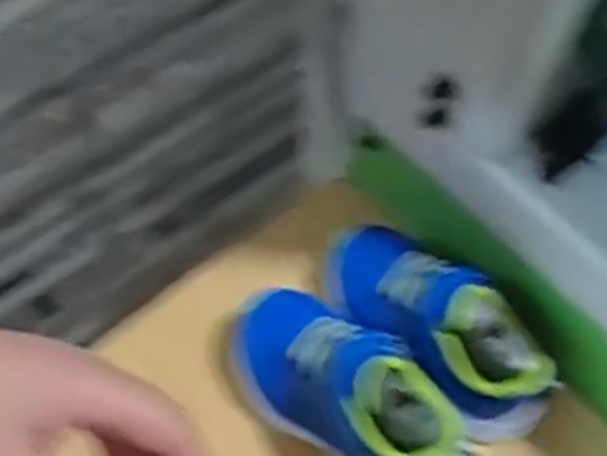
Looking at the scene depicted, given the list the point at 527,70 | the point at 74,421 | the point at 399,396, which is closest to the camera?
the point at 74,421

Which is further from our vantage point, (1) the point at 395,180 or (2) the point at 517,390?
(1) the point at 395,180

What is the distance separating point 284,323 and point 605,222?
0.619 ft

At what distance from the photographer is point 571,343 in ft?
1.741

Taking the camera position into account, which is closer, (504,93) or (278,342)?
(504,93)

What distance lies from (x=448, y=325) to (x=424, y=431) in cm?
6.0

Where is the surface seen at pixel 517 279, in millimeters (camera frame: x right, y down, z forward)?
(127, 31, 548)

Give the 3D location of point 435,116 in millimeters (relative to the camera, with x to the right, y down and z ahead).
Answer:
(71, -60, 499)

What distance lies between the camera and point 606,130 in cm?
49.8

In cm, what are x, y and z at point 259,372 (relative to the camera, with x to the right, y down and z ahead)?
(-2.5, 8.3, 53.5)

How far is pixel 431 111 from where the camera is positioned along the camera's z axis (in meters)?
0.492

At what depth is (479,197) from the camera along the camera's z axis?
1.701ft

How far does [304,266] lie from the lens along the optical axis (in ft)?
2.023

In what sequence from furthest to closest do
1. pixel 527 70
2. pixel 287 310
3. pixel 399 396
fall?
pixel 287 310, pixel 399 396, pixel 527 70

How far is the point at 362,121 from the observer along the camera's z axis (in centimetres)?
57.6

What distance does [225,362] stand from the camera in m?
0.560

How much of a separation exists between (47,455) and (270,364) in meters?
0.195

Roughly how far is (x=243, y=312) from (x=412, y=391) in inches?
4.85

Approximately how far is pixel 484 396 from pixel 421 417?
2.19 inches

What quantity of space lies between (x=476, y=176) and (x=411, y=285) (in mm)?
78

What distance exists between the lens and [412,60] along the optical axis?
1.617 ft

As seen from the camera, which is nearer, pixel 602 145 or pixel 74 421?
pixel 74 421

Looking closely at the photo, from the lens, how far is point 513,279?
550 mm
